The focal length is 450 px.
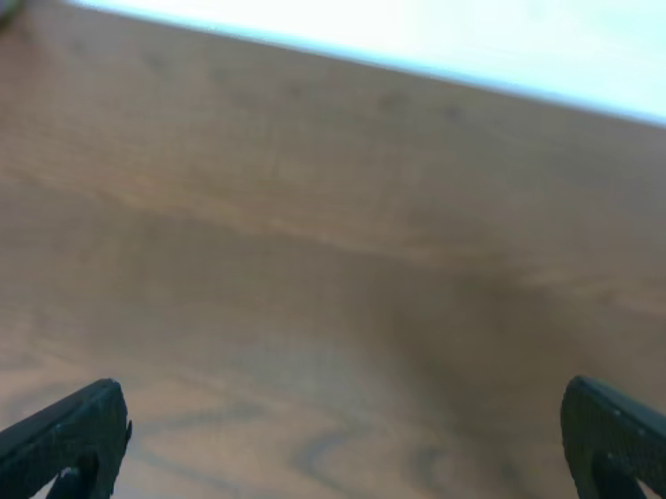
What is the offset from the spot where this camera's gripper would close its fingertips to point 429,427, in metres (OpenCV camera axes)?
(0.083, 0.121, 0.296)

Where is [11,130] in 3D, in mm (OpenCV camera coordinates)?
(-380, -140, 530)

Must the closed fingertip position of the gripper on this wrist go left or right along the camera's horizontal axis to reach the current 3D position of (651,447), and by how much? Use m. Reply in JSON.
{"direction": "right", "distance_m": 0.048}

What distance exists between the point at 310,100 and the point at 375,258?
264 millimetres

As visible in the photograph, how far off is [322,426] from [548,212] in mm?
375

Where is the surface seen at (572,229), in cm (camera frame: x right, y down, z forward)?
(28.9, -2.4, 53.8)

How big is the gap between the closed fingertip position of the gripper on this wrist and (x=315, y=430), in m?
0.31

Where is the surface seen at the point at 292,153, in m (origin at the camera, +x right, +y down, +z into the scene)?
(-0.051, -0.119, 0.558)

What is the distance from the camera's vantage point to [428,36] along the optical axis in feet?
2.12

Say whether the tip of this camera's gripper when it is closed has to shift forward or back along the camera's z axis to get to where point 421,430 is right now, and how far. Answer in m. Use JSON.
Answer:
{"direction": "forward", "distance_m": 0.294}

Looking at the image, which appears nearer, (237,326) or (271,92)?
(237,326)

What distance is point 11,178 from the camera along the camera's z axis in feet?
1.61

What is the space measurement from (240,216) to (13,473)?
0.44 m

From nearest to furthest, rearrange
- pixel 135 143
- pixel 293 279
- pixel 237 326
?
pixel 237 326 < pixel 293 279 < pixel 135 143

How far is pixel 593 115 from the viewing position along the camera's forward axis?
67.0 cm

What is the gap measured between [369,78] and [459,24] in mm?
144

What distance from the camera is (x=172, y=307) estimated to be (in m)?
0.43

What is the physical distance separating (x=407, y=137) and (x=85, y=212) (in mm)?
396

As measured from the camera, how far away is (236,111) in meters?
0.59

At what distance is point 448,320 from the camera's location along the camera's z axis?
452mm

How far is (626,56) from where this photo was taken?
614 millimetres

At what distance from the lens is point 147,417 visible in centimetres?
37.2

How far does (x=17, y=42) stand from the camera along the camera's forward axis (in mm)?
619

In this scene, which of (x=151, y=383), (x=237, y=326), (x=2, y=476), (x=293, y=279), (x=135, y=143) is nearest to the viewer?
(x=2, y=476)

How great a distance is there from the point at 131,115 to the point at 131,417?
0.37 metres

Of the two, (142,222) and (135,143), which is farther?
(135,143)

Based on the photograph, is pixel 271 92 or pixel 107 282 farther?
pixel 271 92
